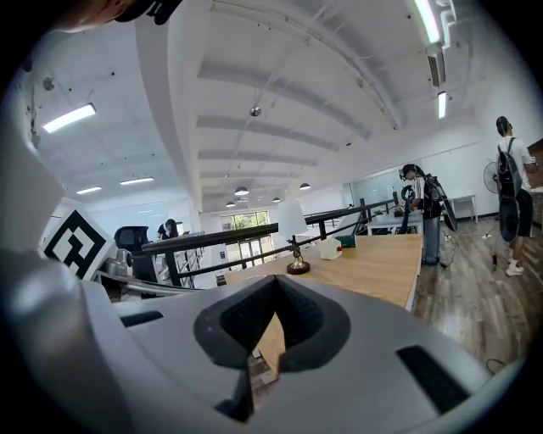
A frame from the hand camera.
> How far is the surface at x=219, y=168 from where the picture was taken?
about 488.0 cm
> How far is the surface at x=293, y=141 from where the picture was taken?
about 417.3 cm
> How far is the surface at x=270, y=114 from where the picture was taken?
about 288.0 cm
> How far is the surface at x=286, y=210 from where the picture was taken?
about 65.0 cm
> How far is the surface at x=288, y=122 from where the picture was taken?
about 326.6 cm
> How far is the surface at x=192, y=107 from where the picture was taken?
about 210.2 cm
